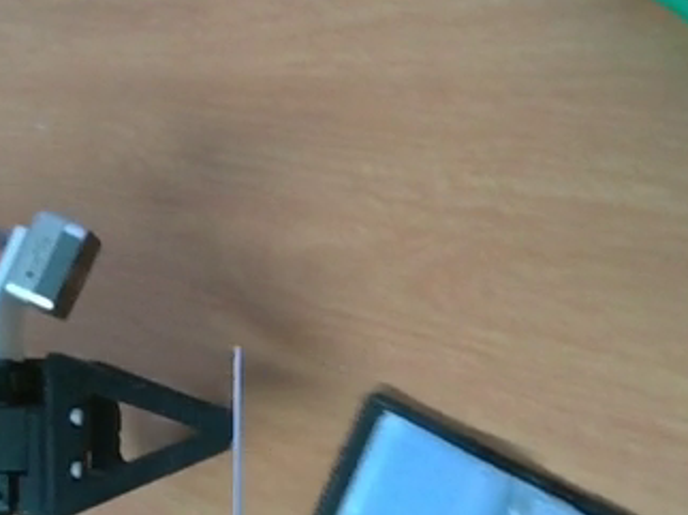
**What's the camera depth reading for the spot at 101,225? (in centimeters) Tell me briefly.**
Estimated at 51.5 cm.

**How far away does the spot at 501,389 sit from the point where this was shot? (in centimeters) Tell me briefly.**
34.1 cm or so.

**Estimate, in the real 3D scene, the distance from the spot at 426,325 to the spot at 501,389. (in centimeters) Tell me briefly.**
approx 4.5 cm

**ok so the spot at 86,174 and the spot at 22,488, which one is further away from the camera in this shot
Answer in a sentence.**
The spot at 86,174 is the more distant one.

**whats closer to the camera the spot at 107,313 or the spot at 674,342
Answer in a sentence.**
The spot at 674,342 is in front.

